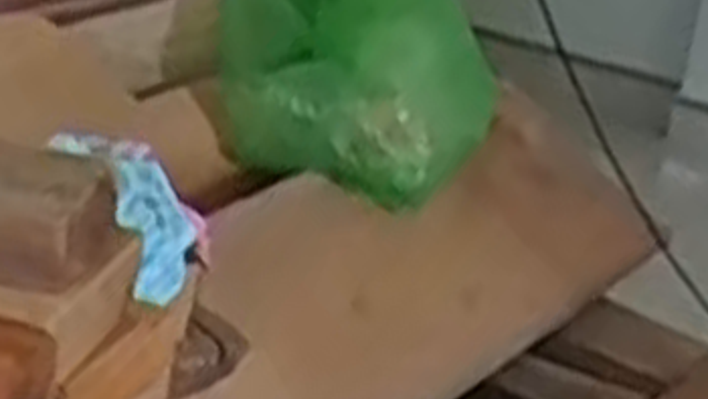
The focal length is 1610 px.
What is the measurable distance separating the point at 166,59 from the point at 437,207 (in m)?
0.31

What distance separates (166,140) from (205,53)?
0.323ft

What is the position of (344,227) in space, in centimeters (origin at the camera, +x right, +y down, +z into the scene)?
(-0.9, 2.7, 153.7)

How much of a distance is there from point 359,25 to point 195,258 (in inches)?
19.52

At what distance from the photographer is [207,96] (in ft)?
5.33

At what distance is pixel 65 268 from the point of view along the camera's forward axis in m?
0.70

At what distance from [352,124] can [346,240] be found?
10.9 cm

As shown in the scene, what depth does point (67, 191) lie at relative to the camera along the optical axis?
713 millimetres

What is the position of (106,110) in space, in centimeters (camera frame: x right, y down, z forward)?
(-20.9, -7.5, 135.6)

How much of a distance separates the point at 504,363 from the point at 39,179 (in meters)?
0.87

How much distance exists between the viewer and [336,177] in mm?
1557

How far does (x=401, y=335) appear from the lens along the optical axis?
149.5 centimetres

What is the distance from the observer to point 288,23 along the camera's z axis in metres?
1.54

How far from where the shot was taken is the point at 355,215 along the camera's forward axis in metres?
1.54

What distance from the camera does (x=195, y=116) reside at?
1630mm

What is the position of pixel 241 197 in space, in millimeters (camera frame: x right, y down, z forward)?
(-112, -2, 1612)

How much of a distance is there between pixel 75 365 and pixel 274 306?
820 millimetres

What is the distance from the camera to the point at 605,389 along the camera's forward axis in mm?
1568
